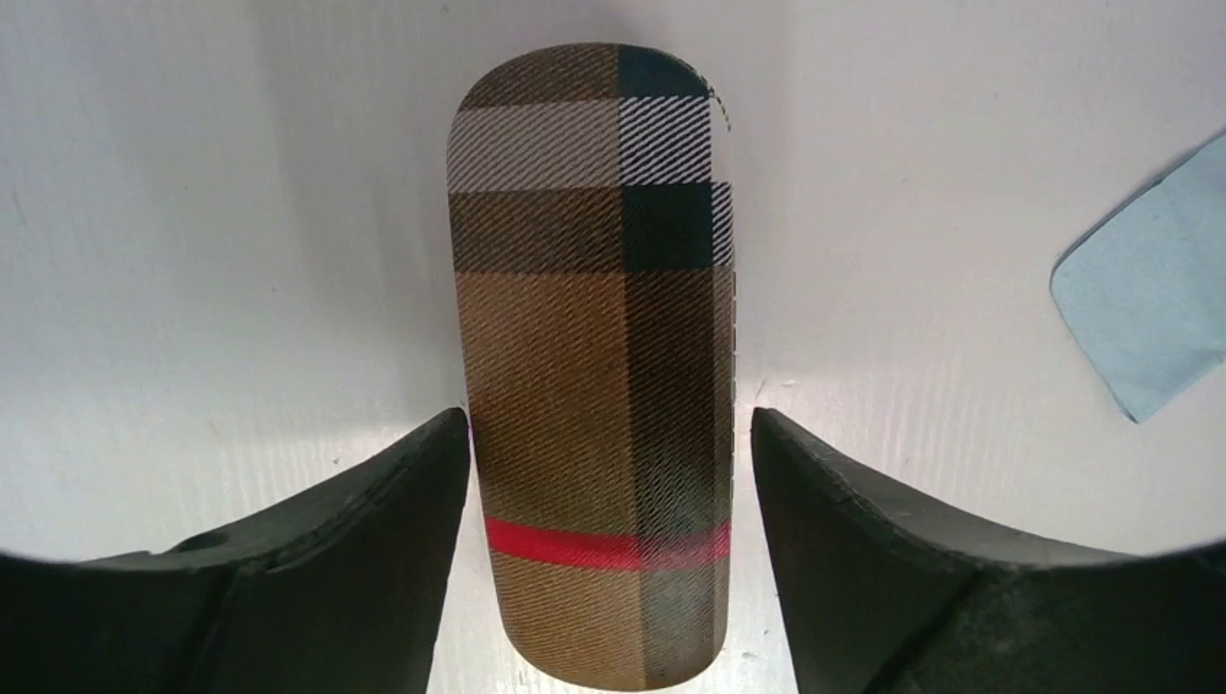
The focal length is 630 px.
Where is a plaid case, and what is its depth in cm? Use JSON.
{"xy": [589, 191], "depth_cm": 12.1}
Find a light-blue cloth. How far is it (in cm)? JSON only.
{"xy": [1138, 281], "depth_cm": 18.9}
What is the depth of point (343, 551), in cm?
7.9
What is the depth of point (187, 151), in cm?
14.0
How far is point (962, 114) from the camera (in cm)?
16.6
